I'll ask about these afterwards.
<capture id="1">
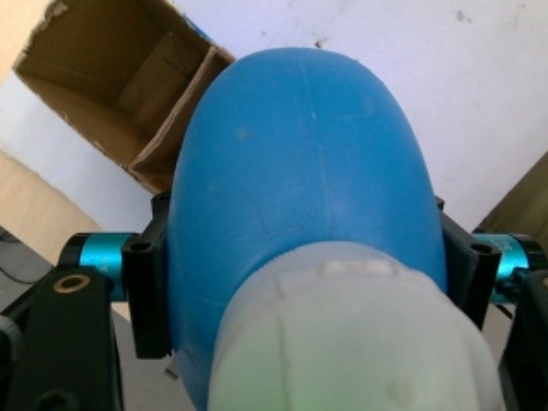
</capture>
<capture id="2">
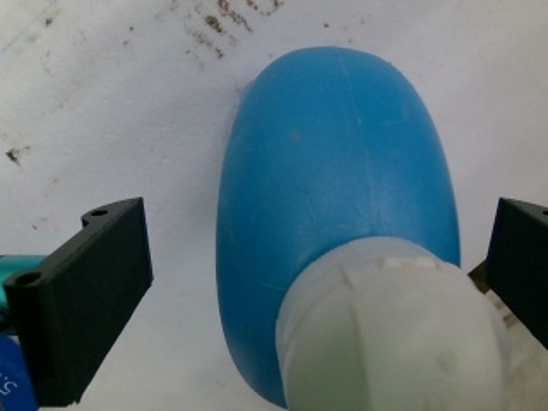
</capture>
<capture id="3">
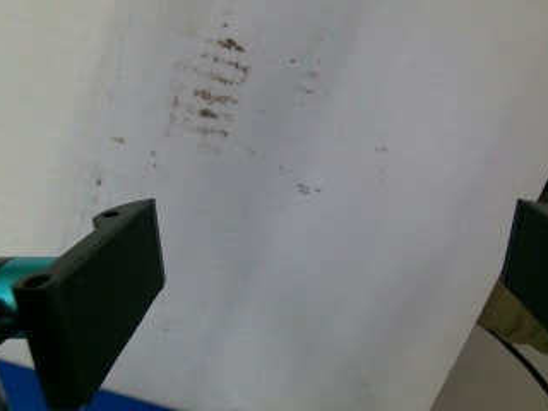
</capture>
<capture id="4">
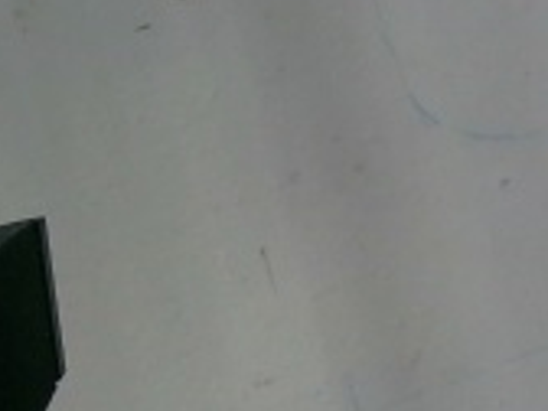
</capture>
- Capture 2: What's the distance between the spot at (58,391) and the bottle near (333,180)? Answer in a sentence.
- From the spot at (58,391) to the bottle near (333,180) it is 0.061 m.
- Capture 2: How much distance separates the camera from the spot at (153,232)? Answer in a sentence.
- Seen from the camera, the spot at (153,232) lies at a depth of 0.232 m.
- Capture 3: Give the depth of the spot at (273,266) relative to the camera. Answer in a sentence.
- The camera is separated from the spot at (273,266) by 0.267 m.
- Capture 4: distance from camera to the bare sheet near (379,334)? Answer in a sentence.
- The camera sees the bare sheet near (379,334) at a depth of 0.240 m.
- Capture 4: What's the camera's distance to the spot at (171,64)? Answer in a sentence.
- The camera is separated from the spot at (171,64) by 0.237 m.
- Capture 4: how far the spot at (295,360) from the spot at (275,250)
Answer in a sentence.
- In the real scene, the spot at (295,360) and the spot at (275,250) are separated by 0.038 m, point to point.
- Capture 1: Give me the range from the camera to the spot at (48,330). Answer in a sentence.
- Seen from the camera, the spot at (48,330) lies at a depth of 0.061 m.
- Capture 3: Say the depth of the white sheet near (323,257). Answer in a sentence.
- The estimated depth of the white sheet near (323,257) from the camera is 0.265 m.
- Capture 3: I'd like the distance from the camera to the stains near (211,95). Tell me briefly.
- The stains near (211,95) are at a depth of 0.241 m.
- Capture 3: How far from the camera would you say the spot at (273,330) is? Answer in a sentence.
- The distance between the lens and the spot at (273,330) is 0.278 m.
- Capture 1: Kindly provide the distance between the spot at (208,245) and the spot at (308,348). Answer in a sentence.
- The straight-line distance between the spot at (208,245) and the spot at (308,348) is 0.036 m.
